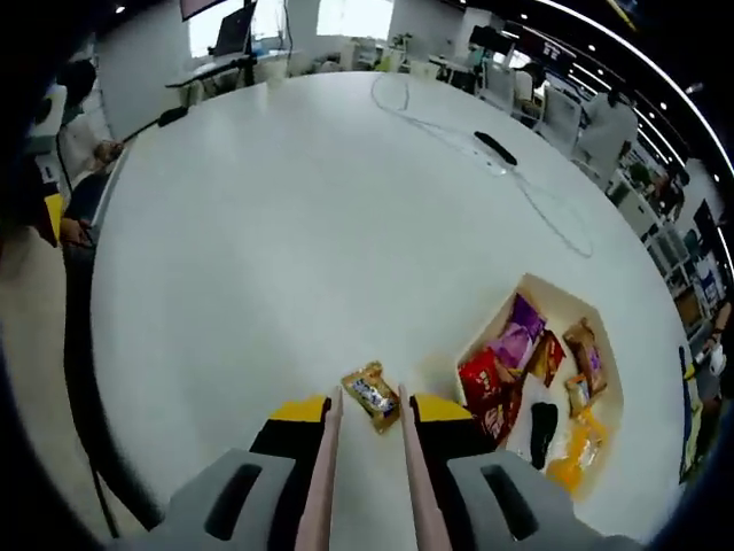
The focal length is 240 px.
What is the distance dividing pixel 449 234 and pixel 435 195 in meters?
0.062

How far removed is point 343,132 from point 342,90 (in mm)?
305

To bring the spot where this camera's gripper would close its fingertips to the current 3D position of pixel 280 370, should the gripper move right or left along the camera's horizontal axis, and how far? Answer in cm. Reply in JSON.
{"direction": "left", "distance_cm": 7.2}

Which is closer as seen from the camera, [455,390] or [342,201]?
[455,390]

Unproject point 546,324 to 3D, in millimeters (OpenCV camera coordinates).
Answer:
(158, 36, 176)

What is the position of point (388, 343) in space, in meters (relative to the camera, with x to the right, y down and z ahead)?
(0.012, 0.042, 0.168)

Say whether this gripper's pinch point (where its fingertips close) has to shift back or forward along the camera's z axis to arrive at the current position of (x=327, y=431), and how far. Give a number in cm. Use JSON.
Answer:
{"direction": "back", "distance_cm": 5.5}

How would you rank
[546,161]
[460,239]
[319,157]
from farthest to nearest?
1. [546,161]
2. [319,157]
3. [460,239]

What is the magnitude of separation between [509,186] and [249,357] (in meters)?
0.400

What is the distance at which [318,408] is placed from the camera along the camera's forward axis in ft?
0.289

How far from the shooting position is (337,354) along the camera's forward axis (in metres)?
0.160

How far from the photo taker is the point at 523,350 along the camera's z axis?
148 millimetres

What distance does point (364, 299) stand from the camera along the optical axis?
7.26 inches

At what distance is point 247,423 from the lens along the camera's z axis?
4.95 inches

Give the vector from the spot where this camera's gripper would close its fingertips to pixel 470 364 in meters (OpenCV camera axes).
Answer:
(0.050, -0.006, 0.007)

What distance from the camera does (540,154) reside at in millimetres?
466

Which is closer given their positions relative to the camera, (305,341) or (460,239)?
(305,341)

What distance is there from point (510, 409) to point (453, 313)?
89 mm

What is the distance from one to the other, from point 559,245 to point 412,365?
0.278m

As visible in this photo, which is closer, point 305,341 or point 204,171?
point 305,341

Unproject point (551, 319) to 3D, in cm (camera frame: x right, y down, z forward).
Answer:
(17.5, 3.4, 18.8)

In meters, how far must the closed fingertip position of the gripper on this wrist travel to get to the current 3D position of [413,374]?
0.037

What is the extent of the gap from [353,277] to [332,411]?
0.392 ft

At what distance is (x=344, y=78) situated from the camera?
0.567m

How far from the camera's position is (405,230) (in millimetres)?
226

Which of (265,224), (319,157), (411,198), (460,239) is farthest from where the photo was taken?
(319,157)

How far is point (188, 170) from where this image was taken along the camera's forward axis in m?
0.249
